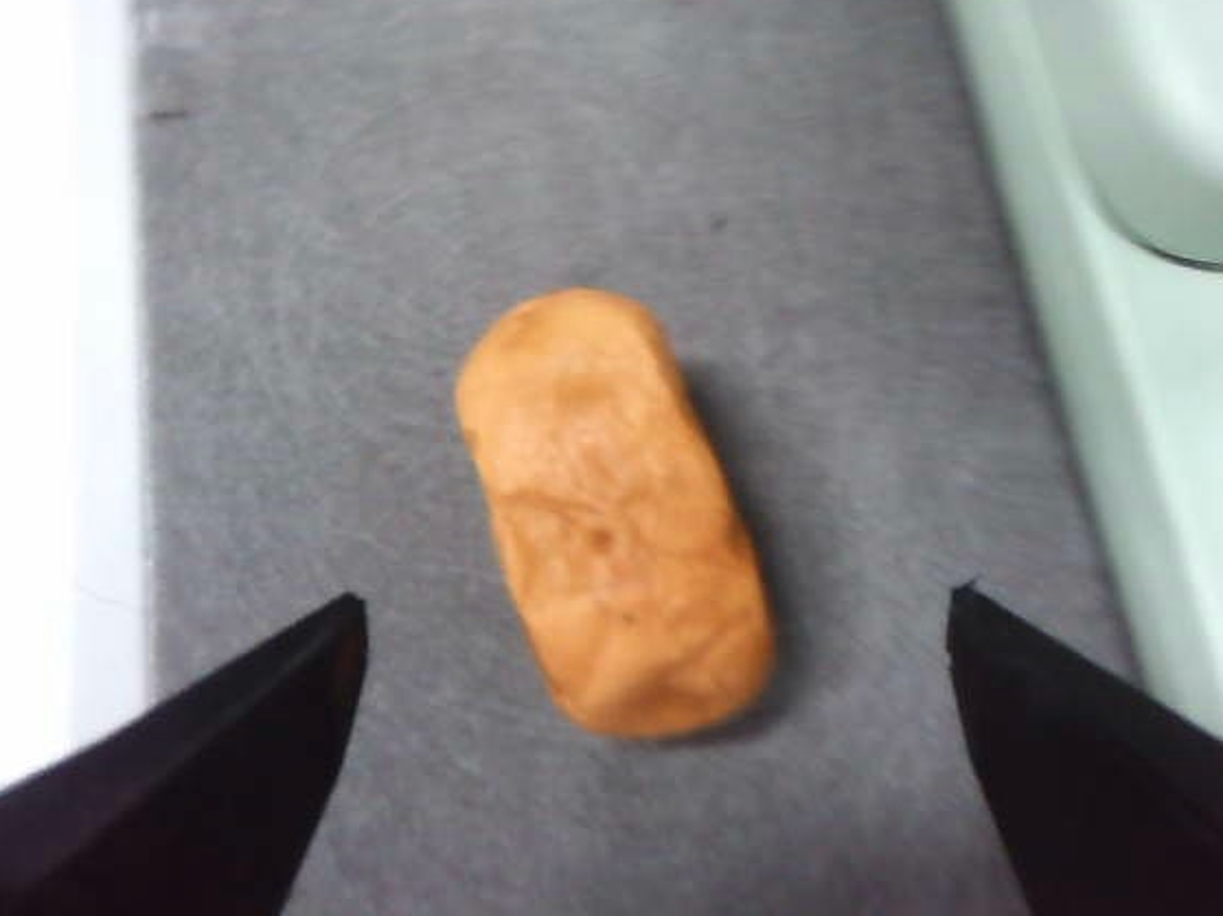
Query: What width must the gripper clear to close on the potato seen at <623, 544>?
A: 4.5 cm B: 1.6 cm C: 0.9 cm D: 2.7 cm
Result: A
Query: If you measured the potato seen at <623, 544> with a tape, what would you get along its longest side?
A: 16.4 cm B: 9.3 cm
Result: B
